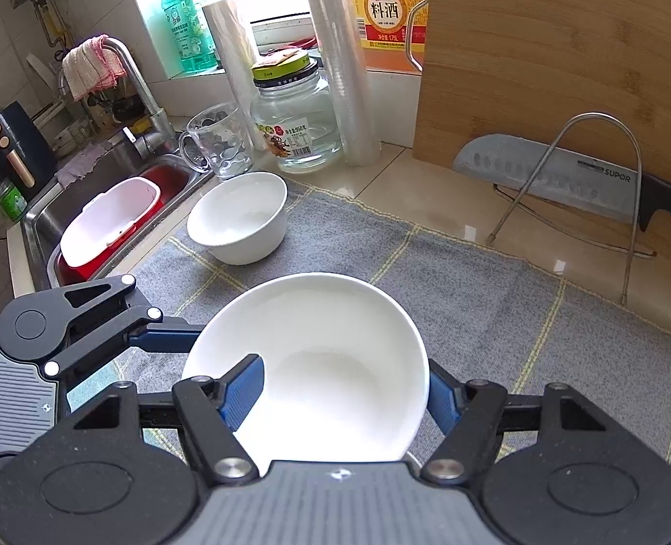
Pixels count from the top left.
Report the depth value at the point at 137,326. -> 158mm
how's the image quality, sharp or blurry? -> Bright and mostly sharp
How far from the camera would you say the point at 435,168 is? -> 412mm
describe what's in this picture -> A gripper with blue pads holds a white bowl over a grey cloth on a kitchen counter, with a smaller white bowl, a glass mug, a jar, a knife and a sink nearby.
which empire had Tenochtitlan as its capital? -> The Aztec Empire
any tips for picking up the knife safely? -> Grip it by the black handle and keep clear of the blade edge.
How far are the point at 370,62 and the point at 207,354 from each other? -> 398mm
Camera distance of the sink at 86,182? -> 802mm
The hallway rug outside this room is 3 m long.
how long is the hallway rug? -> The hallway rug is 3 m long.
